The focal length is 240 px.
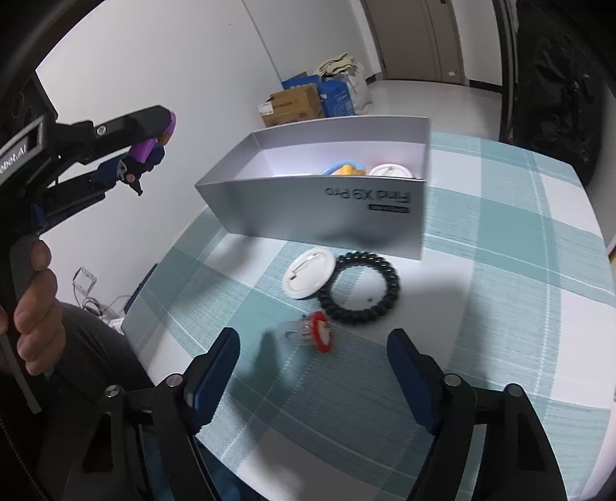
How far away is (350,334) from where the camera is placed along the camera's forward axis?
0.430 feet

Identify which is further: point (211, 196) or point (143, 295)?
point (143, 295)

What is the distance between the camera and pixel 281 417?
0.367 ft

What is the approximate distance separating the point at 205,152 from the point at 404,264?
103.5cm

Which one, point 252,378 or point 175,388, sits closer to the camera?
point 175,388

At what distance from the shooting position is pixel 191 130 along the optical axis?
0.777 metres

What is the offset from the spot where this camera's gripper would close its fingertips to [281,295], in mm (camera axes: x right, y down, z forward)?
(-24, -17, 33)

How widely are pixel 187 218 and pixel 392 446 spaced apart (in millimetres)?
1070

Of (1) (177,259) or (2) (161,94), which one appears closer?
(1) (177,259)

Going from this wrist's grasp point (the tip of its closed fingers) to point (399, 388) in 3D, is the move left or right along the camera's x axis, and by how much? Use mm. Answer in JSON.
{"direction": "right", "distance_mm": 42}

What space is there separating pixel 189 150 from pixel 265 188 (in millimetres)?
938

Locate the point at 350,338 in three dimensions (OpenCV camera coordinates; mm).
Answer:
(21, 40, 129)

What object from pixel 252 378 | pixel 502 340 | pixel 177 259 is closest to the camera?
pixel 502 340

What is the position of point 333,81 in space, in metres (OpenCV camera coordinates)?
(0.109, -1.050, 1.031)

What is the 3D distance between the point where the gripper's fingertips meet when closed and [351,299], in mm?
32

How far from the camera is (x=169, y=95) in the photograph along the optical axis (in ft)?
2.042

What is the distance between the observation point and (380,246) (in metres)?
0.151

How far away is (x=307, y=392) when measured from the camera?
0.386 ft

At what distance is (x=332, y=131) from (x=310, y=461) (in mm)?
243

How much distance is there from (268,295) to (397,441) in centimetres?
12.5

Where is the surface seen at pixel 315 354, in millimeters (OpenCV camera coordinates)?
(0, 50, 130)

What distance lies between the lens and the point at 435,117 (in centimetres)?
107.1

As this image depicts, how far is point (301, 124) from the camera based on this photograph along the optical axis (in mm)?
193

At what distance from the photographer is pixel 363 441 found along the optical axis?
9.3 centimetres

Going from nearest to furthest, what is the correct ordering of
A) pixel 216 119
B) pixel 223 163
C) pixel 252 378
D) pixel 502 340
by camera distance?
pixel 502 340 < pixel 252 378 < pixel 223 163 < pixel 216 119

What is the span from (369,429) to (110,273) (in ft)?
3.353

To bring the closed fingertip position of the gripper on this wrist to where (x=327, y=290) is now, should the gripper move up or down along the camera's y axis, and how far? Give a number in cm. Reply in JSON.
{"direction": "up", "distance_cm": 2.2}
